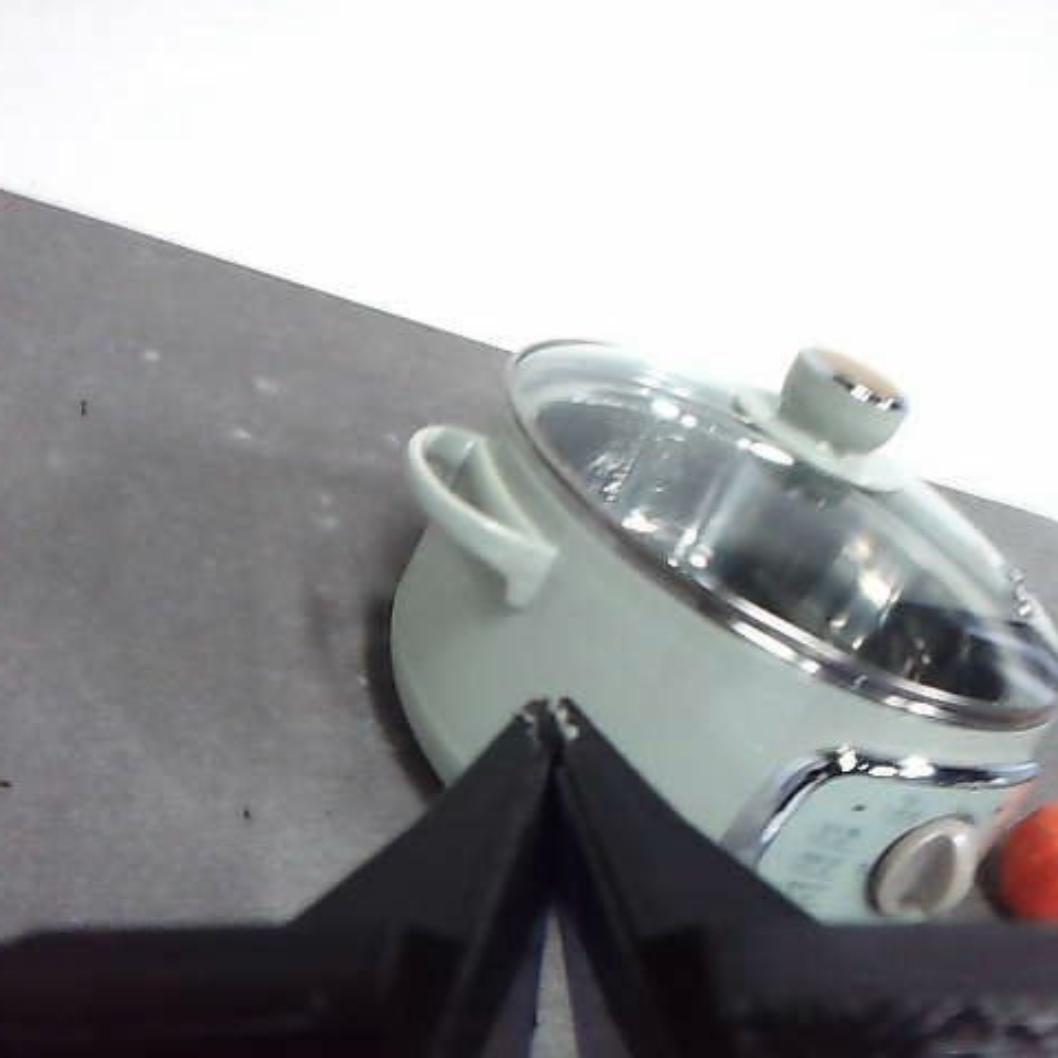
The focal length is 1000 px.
Edge to edge, the knob at pixel column 922, row 876 spans 3.7 cm.
Seen from the camera, the knob at pixel column 922, row 876 lies at a depth of 32.2 cm.
